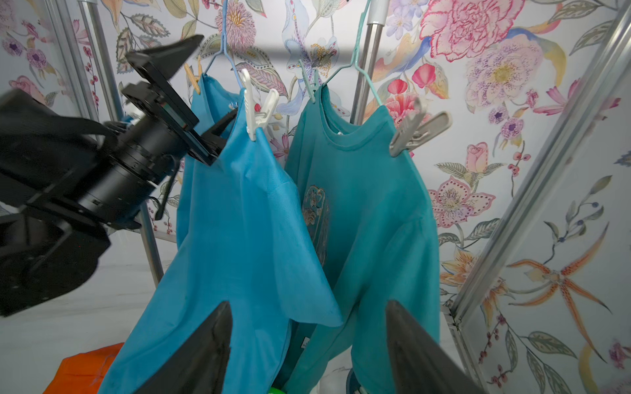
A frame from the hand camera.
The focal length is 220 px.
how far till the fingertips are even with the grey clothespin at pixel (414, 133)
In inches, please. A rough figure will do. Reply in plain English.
Ignoring sideways offset, the grey clothespin at pixel (414, 133) is ahead of the fingertips along the gripper's pointing direction by 5 in.

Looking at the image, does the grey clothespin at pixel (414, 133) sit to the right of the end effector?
Yes

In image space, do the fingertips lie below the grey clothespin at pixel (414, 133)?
Yes.

